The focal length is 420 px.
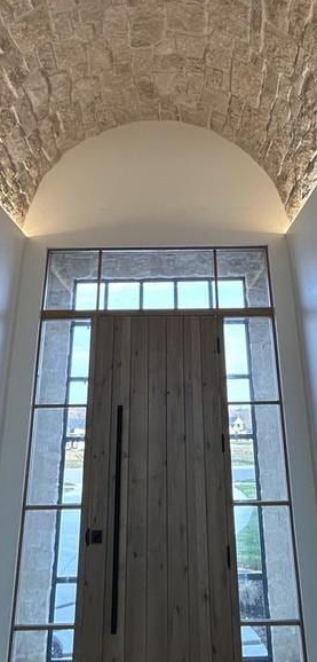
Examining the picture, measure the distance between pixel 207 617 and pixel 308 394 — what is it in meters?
1.28

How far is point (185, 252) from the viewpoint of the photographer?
2824 mm

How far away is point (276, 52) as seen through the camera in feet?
7.19

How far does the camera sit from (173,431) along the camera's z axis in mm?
2411

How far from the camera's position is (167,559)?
221 centimetres

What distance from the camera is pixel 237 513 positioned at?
232 centimetres

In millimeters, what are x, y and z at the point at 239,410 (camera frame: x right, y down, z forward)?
(495, 483, 2507)

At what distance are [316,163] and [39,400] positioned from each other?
2.10 metres

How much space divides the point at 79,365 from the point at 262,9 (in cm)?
215

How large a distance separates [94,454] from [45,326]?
2.86 feet

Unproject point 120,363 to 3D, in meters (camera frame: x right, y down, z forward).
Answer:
(-0.23, 0.20, 2.54)

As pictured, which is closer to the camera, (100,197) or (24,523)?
(24,523)

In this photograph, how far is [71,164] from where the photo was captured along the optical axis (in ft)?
10.1

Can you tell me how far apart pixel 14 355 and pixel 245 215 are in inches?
69.5

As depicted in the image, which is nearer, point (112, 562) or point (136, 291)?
point (112, 562)

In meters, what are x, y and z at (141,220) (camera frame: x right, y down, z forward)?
(-0.11, -0.75, 2.86)

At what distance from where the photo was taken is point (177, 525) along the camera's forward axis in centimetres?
225

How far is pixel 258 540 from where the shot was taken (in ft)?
7.48

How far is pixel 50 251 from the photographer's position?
9.34ft

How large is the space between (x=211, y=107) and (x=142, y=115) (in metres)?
0.52

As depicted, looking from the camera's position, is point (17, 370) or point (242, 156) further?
point (242, 156)
